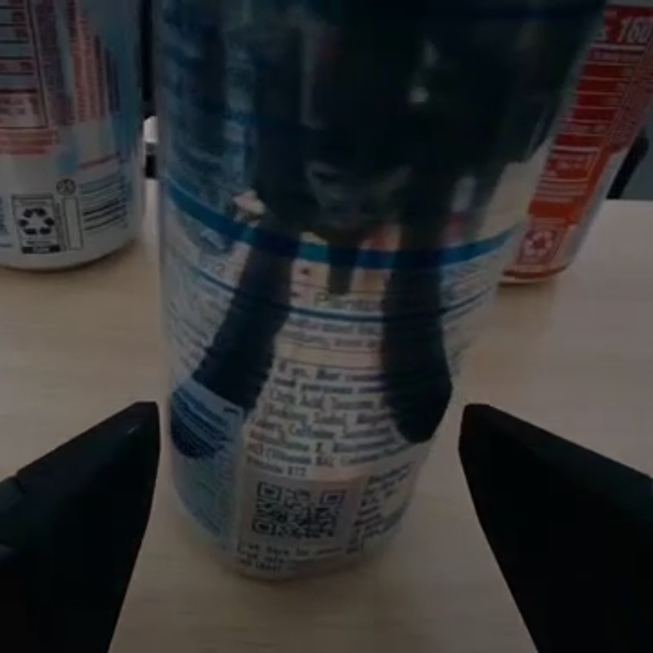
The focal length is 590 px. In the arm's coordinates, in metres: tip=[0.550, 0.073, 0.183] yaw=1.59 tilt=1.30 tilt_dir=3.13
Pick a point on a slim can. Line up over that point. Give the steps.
Slim can: pixel (356, 116)
Spot straight below the gripper: (298, 527)
Offset right in the image ≈ -0.005 m (as if seen from straight overhead; perspective puts the point's pixel right of the landing spot)
Offset up in the image ≈ -0.021 m (as if seen from straight overhead; perspective puts the point's pixel above the landing spot)
Image right, in the arm's axes = (cos(yaw), sin(yaw)) = (cos(1.59), sin(1.59)) = (-0.019, 1.000)
Image up, in the arm's axes = (-sin(yaw), cos(yaw)) = (-1.000, -0.019)
Move = offset right × image right + offset up × image up = -0.005 × (-0.019, 1.000) + (-0.021) × (-1.000, -0.019) = (0.021, -0.005) m
Goal = tip + move = (0.550, 0.073) + (0.021, -0.005) = (0.571, 0.068) m
Length of the move = √(0.021² + (-0.005)²) = 0.022 m
Lined up to begin with (within 0.02 m)? 0.022 ≥ 0.02, so no
